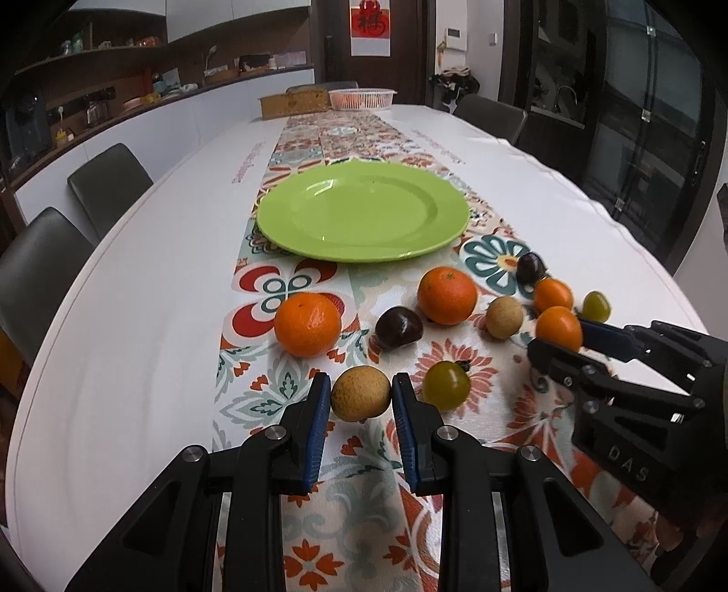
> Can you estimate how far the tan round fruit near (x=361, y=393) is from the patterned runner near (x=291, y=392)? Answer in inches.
Around 2.3 inches, point to point.
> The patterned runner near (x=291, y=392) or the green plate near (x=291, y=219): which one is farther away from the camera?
The green plate is further.
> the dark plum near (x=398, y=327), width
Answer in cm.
Somewhere near 2.9 centimetres.
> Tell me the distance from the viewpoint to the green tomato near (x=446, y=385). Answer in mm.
132 millimetres or so.
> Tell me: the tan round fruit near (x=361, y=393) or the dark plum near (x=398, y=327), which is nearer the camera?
The closer one is the tan round fruit.
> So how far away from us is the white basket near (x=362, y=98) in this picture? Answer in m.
The camera is 0.823 metres from the white basket near (x=362, y=98).
